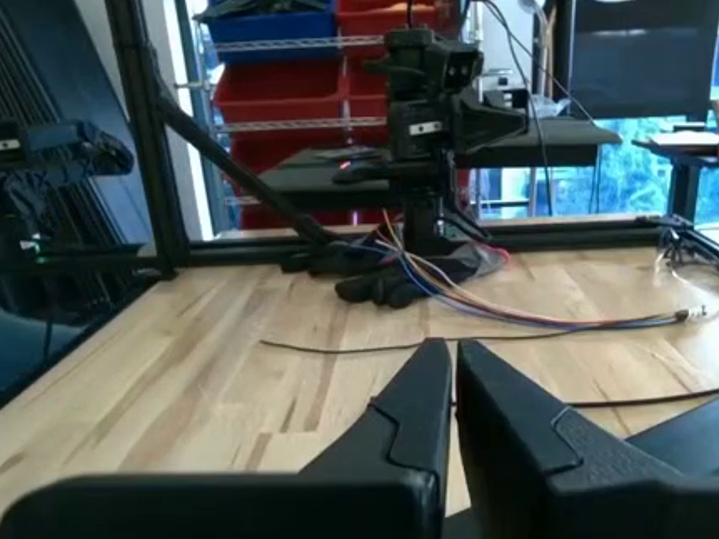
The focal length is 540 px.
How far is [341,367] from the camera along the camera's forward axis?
19.21 inches

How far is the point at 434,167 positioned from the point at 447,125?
0.12m

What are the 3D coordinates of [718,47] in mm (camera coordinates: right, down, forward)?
(2165, -1341, 3067)

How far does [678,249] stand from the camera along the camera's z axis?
0.68 metres

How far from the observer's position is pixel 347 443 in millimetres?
63

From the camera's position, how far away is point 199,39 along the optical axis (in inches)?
123.57

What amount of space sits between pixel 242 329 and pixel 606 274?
0.43 metres

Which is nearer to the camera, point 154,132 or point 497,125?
point 497,125

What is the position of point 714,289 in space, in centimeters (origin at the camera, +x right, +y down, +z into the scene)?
(40.1, 2.3, 57.4)

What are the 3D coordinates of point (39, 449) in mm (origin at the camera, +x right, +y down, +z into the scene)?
(-233, 132, 412)

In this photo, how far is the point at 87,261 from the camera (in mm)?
825

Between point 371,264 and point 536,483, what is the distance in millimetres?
623

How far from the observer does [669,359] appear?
0.45m

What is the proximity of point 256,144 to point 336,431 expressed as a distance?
8.209 feet

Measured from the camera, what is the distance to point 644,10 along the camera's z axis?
305.8cm

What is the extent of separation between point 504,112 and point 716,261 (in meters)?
0.35

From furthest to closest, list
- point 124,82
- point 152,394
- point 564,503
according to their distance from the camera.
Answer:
point 124,82, point 152,394, point 564,503

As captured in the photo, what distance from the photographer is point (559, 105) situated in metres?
1.40

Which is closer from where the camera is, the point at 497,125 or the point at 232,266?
the point at 497,125

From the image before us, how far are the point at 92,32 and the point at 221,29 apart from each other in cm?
68.1

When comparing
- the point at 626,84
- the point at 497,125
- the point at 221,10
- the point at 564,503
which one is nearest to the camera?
the point at 564,503

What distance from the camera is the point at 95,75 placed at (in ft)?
9.89
